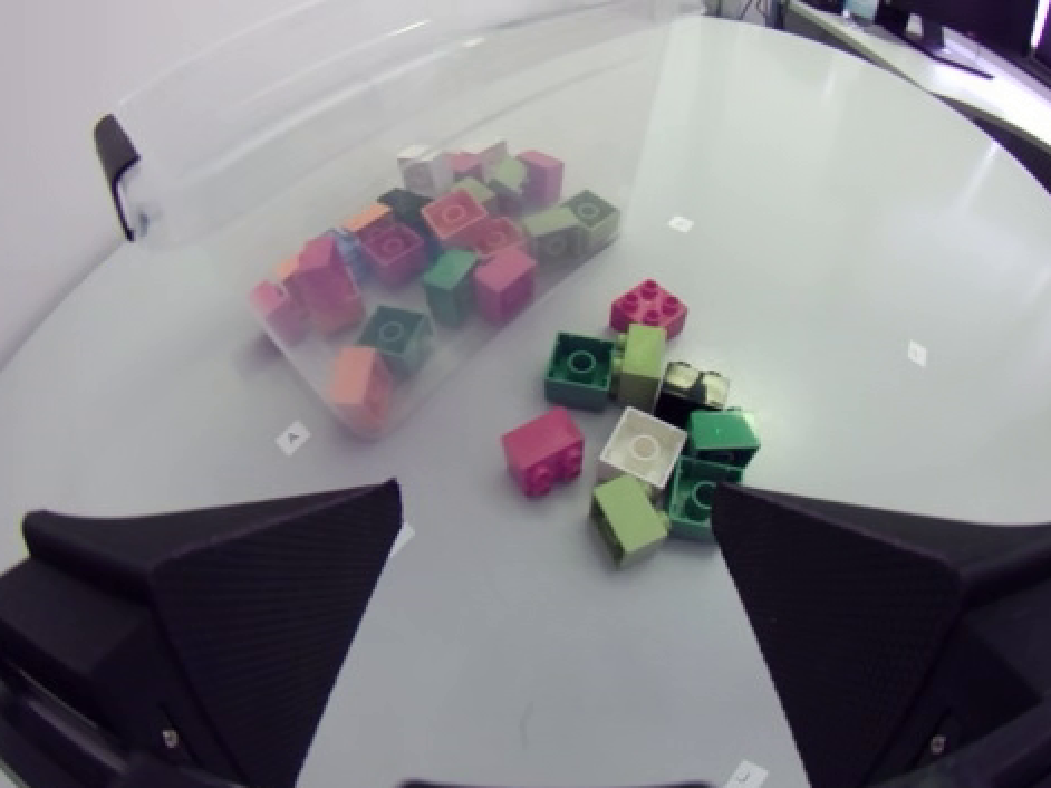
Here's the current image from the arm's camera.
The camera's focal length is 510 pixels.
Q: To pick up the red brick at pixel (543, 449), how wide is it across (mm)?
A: 35
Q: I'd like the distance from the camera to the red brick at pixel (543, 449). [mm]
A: 214
